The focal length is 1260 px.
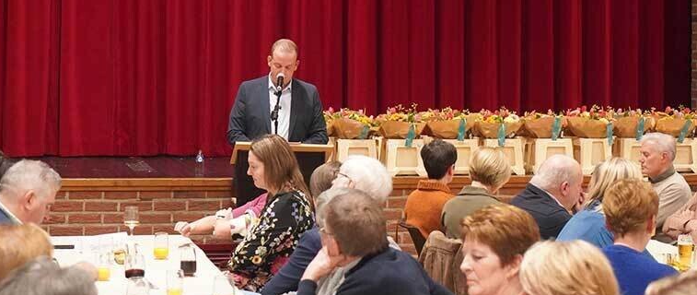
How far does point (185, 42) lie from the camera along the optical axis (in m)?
11.9

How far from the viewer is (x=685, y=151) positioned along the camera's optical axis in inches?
396

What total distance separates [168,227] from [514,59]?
5249 mm

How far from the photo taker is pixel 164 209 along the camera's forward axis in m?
8.90

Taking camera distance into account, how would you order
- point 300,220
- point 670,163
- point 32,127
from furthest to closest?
point 32,127
point 670,163
point 300,220

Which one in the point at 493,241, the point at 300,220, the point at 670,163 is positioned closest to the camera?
the point at 493,241

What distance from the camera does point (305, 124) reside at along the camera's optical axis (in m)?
8.63

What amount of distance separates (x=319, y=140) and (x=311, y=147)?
312mm

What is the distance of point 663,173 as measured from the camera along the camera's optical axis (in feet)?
23.2

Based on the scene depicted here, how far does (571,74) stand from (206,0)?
387 centimetres

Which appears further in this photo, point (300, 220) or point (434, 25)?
point (434, 25)

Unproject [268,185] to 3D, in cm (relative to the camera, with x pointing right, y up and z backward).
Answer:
(-37, -18, -580)

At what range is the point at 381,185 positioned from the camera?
5.16 metres

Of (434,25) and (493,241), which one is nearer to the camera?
(493,241)

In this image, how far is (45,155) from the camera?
37.3 ft

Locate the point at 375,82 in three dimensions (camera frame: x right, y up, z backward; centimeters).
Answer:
(26, 64, -1247)

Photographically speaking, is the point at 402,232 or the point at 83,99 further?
the point at 83,99

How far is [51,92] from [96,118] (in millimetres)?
474

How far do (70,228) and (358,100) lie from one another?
4.30 m

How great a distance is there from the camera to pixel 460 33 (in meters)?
12.8

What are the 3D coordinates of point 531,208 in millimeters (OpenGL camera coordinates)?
(867, -290, -5965)

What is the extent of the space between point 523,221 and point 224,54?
8721 mm

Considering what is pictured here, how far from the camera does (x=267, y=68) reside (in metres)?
12.0
